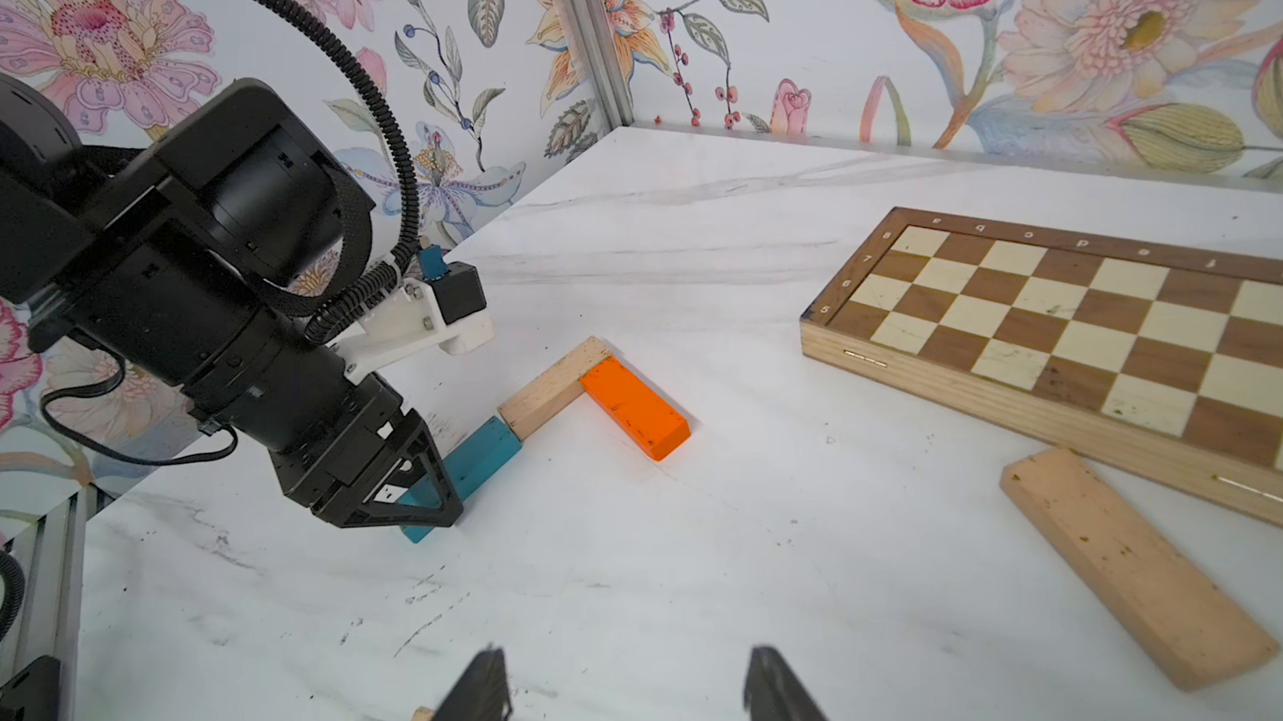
Hey, how wide's the pale block at <1192, 628>? Give it in centimetres. Number only. -> 3.4
At what distance from the camera does the orange block at <647, 418> appear? Give it in centimetres. Number only. -> 34.1
The pale block at <1192, 628> — depth? Give it in centimetres. Number only. -> 18.9
